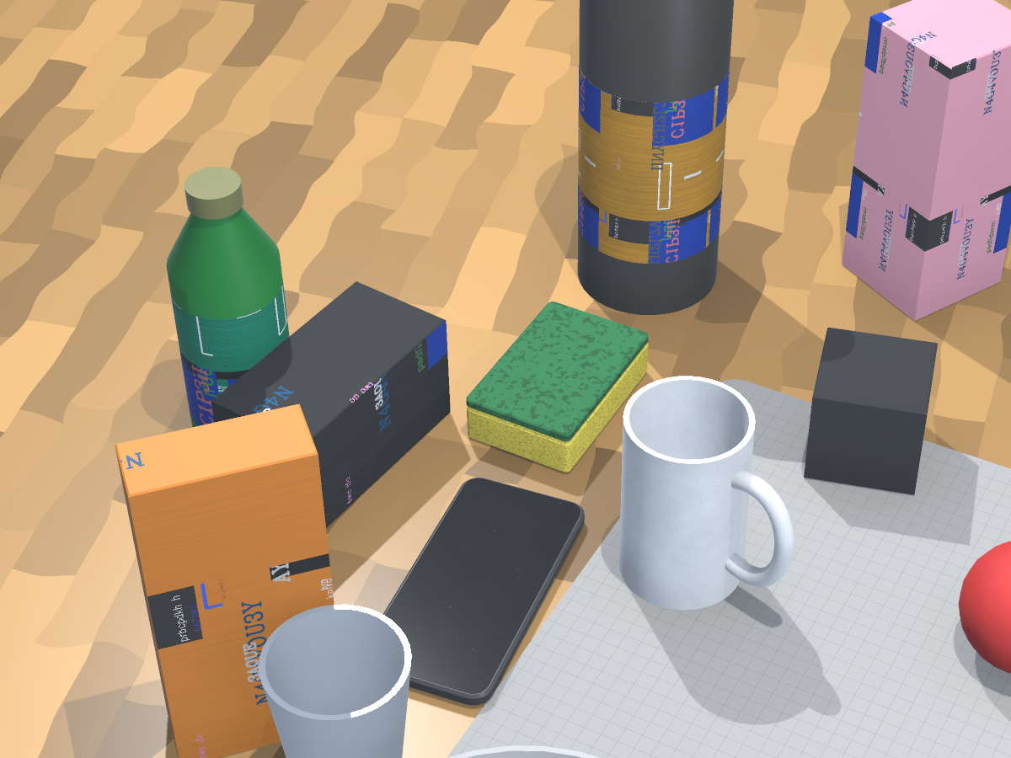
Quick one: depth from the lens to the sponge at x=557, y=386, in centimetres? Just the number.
114.8
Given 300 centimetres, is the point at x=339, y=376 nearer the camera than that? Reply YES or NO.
YES
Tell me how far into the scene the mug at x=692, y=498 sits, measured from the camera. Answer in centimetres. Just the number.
100.2
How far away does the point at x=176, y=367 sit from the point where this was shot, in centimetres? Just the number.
121.4
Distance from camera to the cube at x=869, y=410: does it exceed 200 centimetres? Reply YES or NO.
NO
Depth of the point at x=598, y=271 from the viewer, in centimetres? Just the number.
123.9
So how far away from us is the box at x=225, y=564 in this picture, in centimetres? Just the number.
90.7
